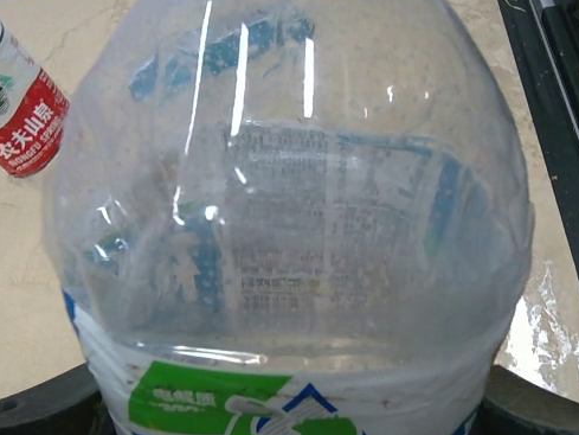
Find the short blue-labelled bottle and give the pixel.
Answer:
(296, 248)

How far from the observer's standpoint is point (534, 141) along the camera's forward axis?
323 mm

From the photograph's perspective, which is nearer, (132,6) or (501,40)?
(501,40)

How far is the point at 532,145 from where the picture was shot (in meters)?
0.321

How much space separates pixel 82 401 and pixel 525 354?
0.795 feet

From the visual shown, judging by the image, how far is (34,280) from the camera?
1.219ft

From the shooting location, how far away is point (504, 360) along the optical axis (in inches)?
9.73

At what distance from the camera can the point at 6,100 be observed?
1.112 feet

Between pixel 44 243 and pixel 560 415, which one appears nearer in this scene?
pixel 560 415

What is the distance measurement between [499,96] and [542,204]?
10.1cm

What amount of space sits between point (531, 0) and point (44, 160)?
437mm

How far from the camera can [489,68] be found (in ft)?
1.227

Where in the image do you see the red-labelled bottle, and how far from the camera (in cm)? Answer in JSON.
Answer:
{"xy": [5, 95], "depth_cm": 33.7}

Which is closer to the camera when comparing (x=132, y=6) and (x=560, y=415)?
(x=560, y=415)

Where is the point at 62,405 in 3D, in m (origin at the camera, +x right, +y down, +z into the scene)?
(-0.036, 0.030, 0.074)

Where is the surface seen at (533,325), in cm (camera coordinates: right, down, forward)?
(14.2, 6.3, 25.4)

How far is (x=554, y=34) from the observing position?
1.213ft

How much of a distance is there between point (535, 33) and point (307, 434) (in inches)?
16.85

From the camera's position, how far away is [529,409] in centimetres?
7.0
